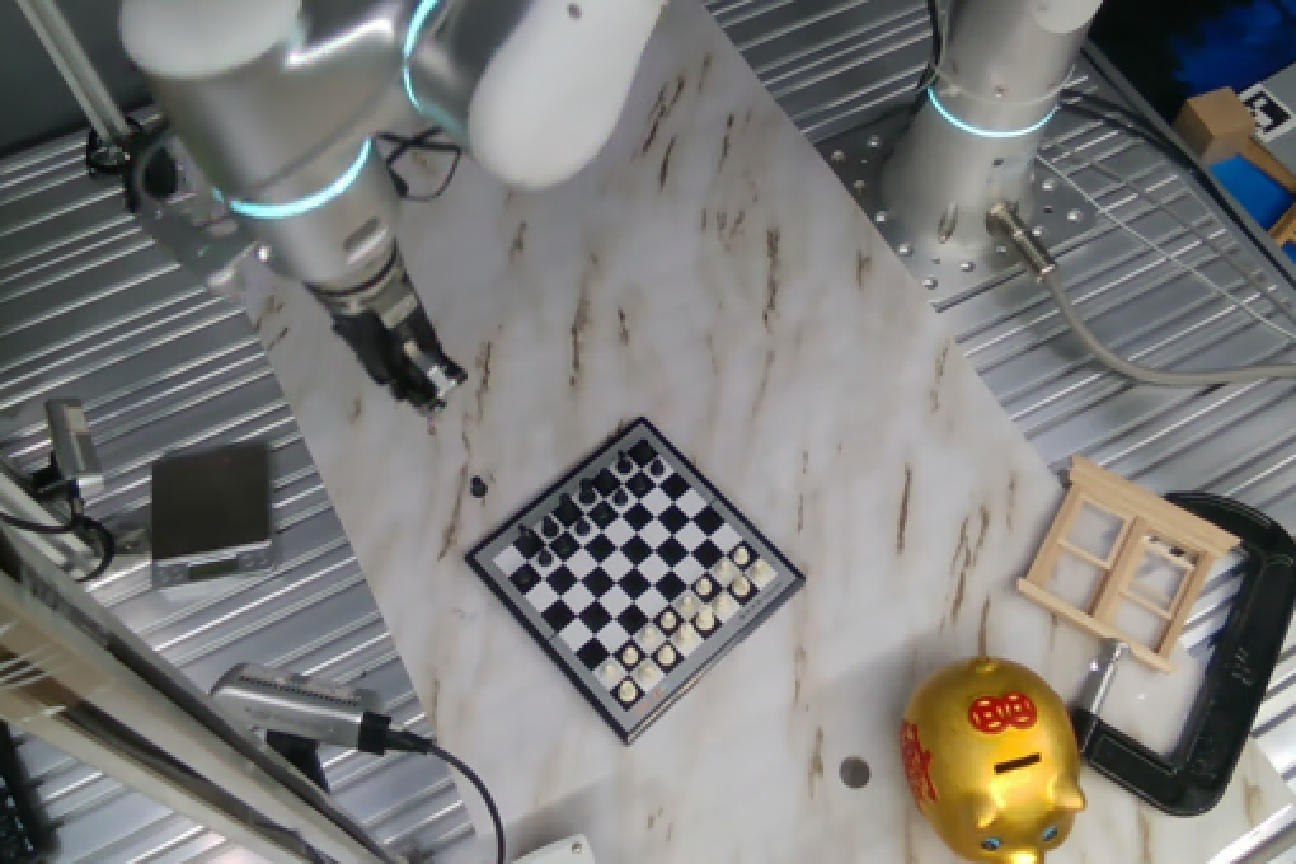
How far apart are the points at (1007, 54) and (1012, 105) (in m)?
0.061
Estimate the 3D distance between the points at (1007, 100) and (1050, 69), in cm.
4.4
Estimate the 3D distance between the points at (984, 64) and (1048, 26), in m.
0.068
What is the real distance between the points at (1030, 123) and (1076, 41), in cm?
9.3
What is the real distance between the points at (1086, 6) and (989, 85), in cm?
10.4
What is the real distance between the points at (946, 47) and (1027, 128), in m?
0.110
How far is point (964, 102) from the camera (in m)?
1.059
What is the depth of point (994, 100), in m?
1.040
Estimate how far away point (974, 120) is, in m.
1.069
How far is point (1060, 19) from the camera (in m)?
0.954
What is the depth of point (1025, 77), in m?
1.013
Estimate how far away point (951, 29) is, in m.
1.026
